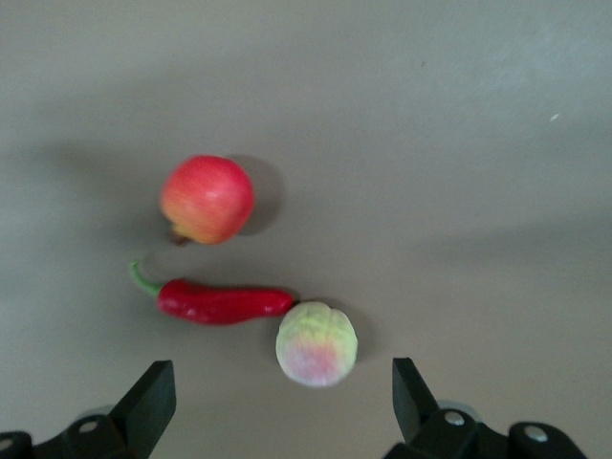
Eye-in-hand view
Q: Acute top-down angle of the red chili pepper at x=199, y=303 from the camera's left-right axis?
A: 7°
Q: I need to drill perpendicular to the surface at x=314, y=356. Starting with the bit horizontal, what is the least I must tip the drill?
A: 81°
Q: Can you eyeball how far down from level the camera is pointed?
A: 75°
